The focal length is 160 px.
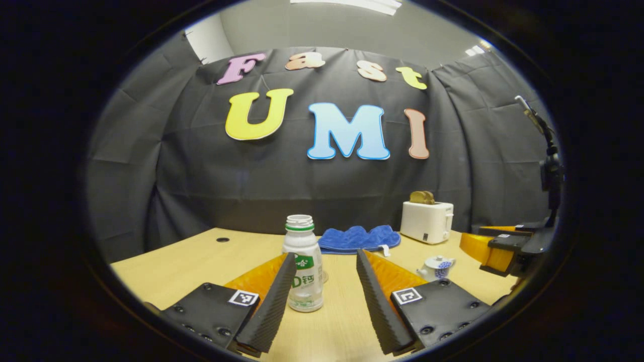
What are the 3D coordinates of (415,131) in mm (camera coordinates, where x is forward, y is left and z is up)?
(708, -491, 319)

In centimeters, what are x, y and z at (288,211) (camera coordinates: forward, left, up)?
(66.5, 14.6, -13.3)

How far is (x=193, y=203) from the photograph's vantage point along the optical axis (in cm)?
65.8

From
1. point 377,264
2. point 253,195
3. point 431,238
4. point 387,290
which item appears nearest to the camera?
point 387,290

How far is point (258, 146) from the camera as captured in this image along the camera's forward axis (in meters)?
0.678

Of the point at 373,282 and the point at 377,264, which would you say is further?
the point at 377,264

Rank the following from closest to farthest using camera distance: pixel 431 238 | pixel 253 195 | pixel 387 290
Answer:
pixel 387 290 → pixel 431 238 → pixel 253 195

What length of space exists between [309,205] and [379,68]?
3.393 feet

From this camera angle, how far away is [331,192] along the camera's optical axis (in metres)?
0.671

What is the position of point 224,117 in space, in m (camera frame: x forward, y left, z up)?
(0.683, 0.536, 0.411)

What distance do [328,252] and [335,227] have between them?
0.198 metres

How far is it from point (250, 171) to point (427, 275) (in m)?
0.749

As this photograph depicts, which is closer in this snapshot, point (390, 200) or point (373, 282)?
point (373, 282)

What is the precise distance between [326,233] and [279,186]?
29.3cm

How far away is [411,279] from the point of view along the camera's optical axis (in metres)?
0.078

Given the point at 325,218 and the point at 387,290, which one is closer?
the point at 387,290

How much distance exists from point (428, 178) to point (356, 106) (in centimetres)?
55.6

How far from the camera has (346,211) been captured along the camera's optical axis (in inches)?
26.43

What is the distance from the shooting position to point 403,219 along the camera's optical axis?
0.644m

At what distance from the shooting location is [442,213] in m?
0.452

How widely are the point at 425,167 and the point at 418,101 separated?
46.9 cm

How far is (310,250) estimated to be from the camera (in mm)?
190

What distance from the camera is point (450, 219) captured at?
448 millimetres
